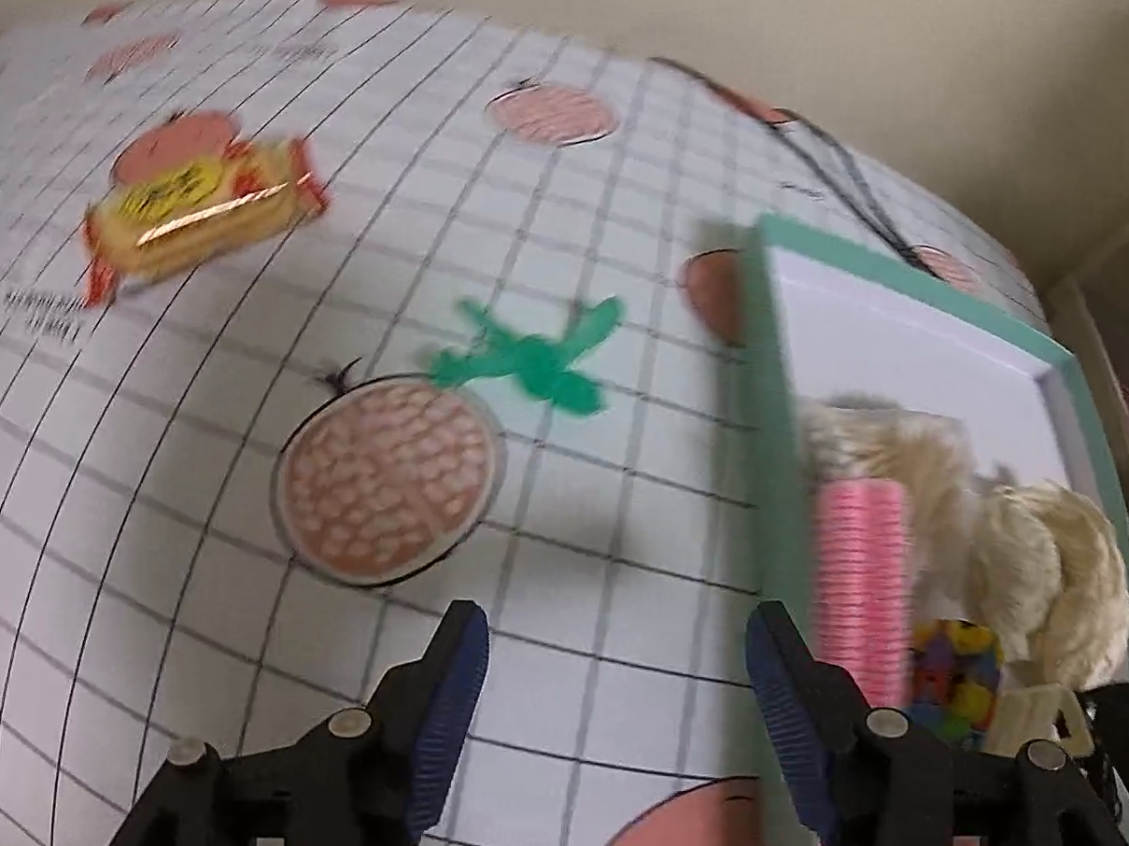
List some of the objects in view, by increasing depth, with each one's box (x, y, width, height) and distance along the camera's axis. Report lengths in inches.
1. pink hair roller: [813, 479, 98, 228], 5.1 in
2. colorful plastic toy: [907, 620, 96, 129], 5.4 in
3. yellow snack package: [83, 112, 245, 194], 5.5 in
4. cream yarn bundle: [801, 401, 172, 180], 6.8 in
5. green plastic toy: [430, 297, 194, 119], 7.1 in

